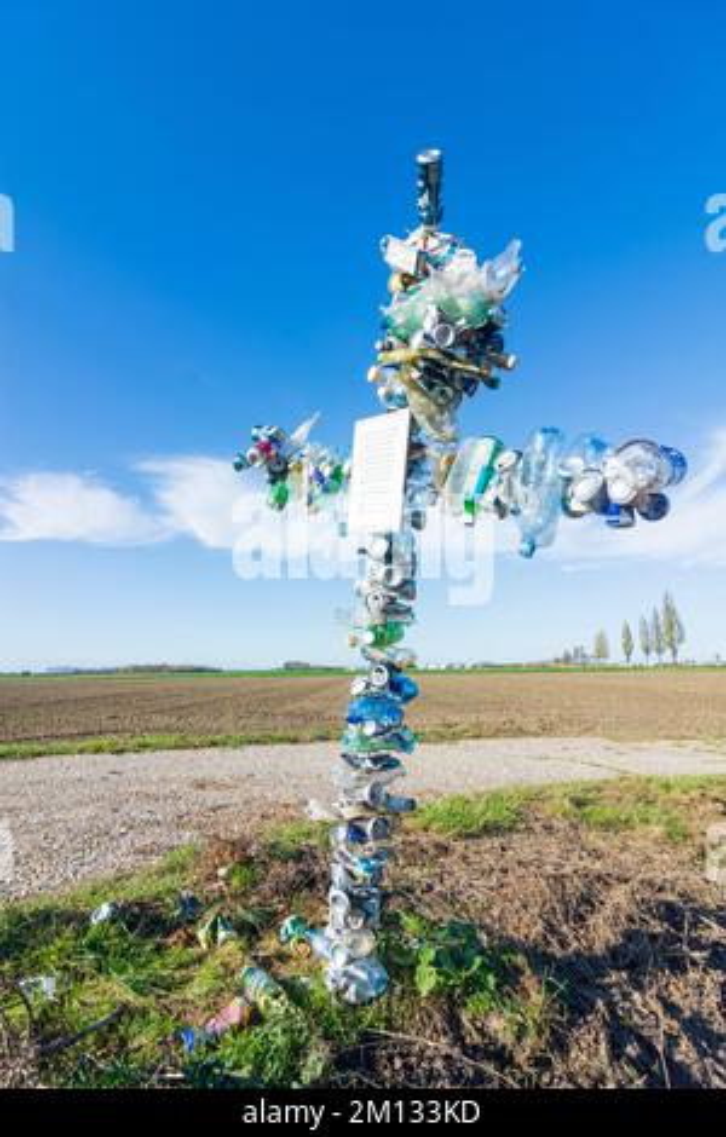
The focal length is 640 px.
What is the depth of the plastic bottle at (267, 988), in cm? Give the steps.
Opposite edges: (244, 969), (284, 1007)
True span ≈ 29.4 cm
Apparent span = sqrt((284 - 244)^2 + (1007 - 969)^2) = 55 px
Distance = focal length * true span / apparent span = 640 * 29.4 / 55 = 342.1 cm
